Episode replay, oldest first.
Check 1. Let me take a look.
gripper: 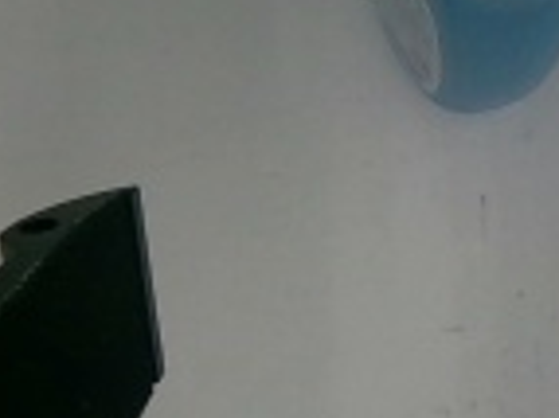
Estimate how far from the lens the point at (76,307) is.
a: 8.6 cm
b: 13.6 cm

a

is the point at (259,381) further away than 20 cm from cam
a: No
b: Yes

b

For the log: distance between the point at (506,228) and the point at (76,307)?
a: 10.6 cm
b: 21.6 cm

b

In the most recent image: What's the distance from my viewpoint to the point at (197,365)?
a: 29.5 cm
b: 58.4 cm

a

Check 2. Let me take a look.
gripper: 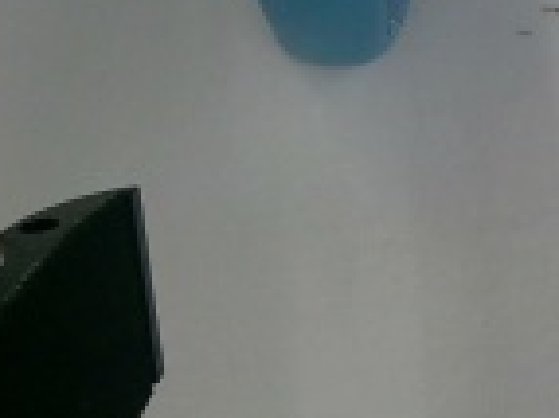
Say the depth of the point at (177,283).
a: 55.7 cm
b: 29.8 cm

b

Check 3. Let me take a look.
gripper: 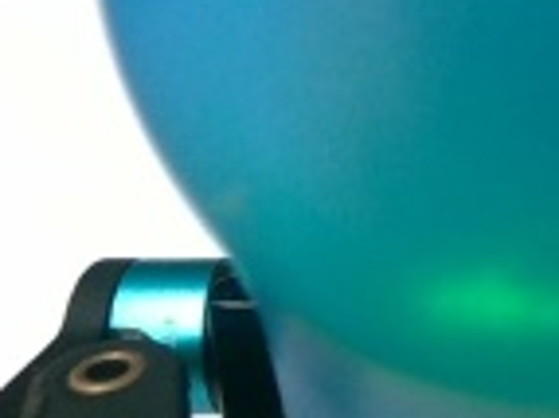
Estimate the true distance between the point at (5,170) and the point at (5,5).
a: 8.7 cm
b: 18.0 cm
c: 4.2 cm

a

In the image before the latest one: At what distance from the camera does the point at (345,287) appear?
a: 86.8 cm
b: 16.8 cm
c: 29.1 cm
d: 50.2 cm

c

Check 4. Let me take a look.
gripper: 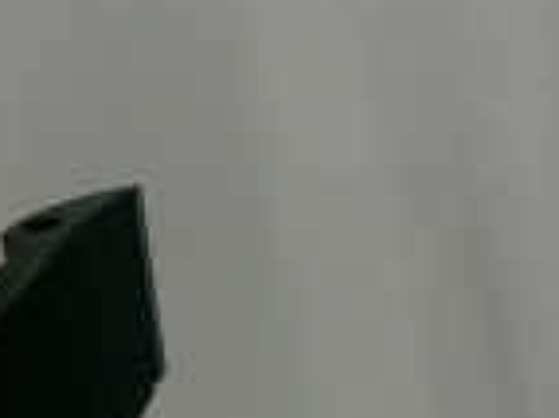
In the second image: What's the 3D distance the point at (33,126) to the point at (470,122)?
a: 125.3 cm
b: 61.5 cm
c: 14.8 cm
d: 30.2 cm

c

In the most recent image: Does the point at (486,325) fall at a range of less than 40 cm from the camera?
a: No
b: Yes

b

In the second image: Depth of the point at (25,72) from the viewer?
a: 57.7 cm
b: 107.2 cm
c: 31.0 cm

c

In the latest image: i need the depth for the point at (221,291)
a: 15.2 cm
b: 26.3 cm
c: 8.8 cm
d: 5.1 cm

b

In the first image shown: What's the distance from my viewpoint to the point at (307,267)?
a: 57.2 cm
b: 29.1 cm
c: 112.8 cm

b

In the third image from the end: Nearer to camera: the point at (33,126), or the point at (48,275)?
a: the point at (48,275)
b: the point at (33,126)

a

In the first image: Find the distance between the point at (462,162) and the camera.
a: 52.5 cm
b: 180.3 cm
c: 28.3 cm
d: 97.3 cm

c

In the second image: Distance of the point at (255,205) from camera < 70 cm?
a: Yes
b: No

a

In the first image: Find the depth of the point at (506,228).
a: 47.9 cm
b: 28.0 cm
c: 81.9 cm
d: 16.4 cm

b

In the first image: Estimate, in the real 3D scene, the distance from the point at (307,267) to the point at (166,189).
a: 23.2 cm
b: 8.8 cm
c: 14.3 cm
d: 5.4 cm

d

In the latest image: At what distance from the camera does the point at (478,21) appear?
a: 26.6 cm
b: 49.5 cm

a

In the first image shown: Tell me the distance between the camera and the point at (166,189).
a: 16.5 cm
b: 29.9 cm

b

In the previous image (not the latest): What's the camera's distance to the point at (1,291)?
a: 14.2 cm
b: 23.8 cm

b

